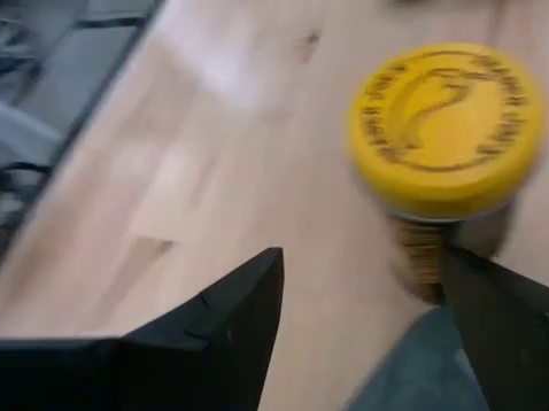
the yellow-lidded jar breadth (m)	0.04
